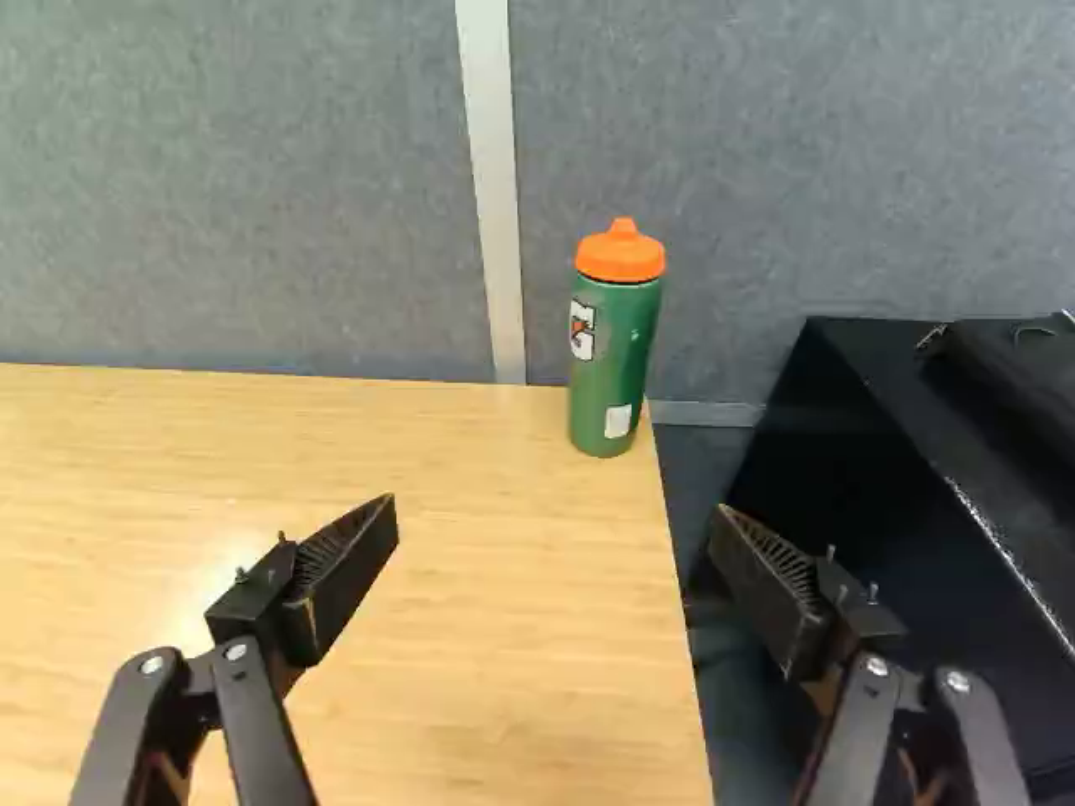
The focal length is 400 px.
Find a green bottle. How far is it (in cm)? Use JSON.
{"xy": [617, 261], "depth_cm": 29.1}
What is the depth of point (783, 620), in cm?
12.6
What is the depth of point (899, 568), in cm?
29.8
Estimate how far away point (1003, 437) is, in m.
0.295
